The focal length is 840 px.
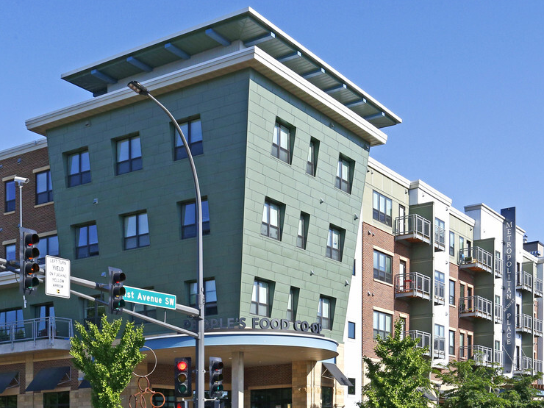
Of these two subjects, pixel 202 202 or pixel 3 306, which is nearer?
pixel 202 202

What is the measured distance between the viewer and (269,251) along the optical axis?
125ft

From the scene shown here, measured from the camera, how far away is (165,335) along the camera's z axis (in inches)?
1462

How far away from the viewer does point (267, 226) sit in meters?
38.2

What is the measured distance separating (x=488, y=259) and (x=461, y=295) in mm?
4668

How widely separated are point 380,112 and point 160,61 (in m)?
13.0

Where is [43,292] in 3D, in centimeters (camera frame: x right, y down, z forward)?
(-1207, 464, 4391)

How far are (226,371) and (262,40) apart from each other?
54.6 feet

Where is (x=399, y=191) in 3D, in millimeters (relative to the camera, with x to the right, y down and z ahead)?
(7898, -767, 52352)

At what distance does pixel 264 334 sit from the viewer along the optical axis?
3545cm

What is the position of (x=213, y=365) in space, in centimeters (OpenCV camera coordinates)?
(-186, 514, 2651)

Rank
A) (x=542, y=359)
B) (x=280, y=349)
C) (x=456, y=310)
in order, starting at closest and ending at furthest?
(x=280, y=349)
(x=456, y=310)
(x=542, y=359)

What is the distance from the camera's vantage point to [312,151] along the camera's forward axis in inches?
1637

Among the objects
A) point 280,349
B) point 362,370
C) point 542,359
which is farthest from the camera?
point 542,359

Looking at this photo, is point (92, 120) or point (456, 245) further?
point (456, 245)

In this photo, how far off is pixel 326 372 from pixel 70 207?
15.3 metres

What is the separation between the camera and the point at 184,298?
125 ft

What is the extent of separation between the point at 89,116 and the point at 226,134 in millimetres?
8593

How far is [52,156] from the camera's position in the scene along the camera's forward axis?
142 ft

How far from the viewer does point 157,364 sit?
133ft

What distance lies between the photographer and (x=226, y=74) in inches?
1464

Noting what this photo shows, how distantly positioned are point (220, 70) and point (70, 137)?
33.1ft
